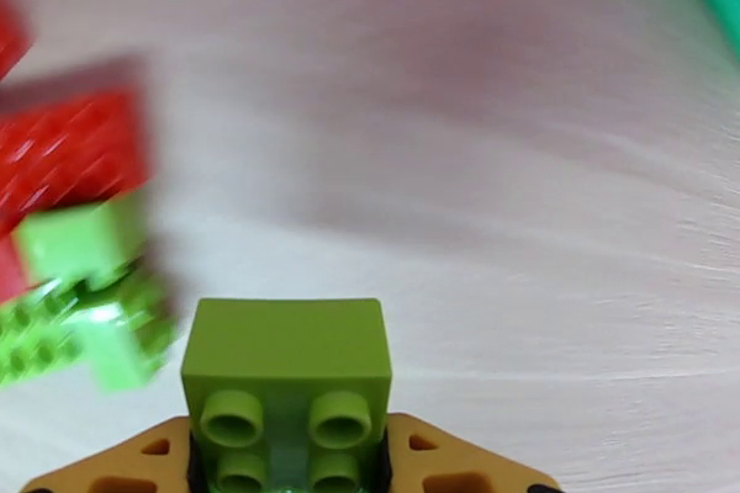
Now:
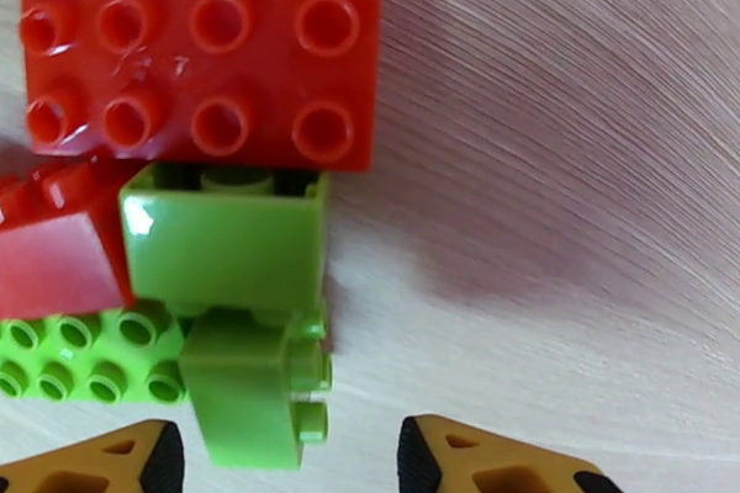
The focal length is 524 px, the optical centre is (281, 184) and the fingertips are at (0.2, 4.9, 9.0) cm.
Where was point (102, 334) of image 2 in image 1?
[37, 315]
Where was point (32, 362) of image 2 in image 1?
[3, 352]
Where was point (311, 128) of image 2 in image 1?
[102, 170]
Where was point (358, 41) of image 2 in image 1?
[116, 120]
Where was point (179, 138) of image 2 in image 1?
[45, 192]
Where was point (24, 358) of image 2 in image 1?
out of view
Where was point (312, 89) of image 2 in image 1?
[100, 149]
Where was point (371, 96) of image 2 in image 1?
[131, 145]
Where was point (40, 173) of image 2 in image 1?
out of view
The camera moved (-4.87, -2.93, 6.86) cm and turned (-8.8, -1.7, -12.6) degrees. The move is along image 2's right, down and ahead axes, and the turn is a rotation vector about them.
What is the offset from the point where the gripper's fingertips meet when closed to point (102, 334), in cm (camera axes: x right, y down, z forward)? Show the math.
Match in image 1: (37, 315)
Lens distortion: small
With the camera's turn undone = (37, 315) rotated by (8.8, 1.7, 12.6) degrees = (47, 179)
Shift in y = 179 - 334 = -155 px
Pixels from centre = 179 - 184 = -5 px
Depth = (focal length * move down - pixels from centre * move ahead) / shift = (524 * (-2.93) - (-5) * 6.86) / (-155) = (-1535.32 - (-34.3)) / (-155) = -1501.02 / (-155) = 9.7 cm
Right of the camera ≈ -3.6 cm
Down from the camera ≈ 3.0 cm
Offset = (right, down, depth) - fingertips = (-3.6, 3.0, 9.7) - (0.2, 4.9, 9.0) = (-3.8, -1.9, 0.7) cm
Is that point where the fingertips would close? no
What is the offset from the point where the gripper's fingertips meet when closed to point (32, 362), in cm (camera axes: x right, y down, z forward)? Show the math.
Match in image 1: (3, 352)
Lens distortion: small
With the camera's turn undone = (3, 352) rotated by (8.8, 1.7, 12.6) degrees = (10, 206)
Shift in y = 206 - 362 = -156 px
Pixels from centre = 206 - 184 = 22 px
Depth = (focal length * move down - pixels from centre * move ahead) / shift = (524 * (-2.93) - 22 * 6.86) / (-156) = (-1535.32 - 150.92) / (-156) = -1686.24 / (-156) = 10.8 cm
Right of the camera ≈ -5.9 cm
Down from the camera ≈ 4.3 cm
Offset = (right, down, depth) - fingertips = (-5.9, 4.3, 10.8) - (0.2, 4.9, 9.0) = (-6.1, -0.6, 1.8) cm
Is that point where the fingertips would close? no
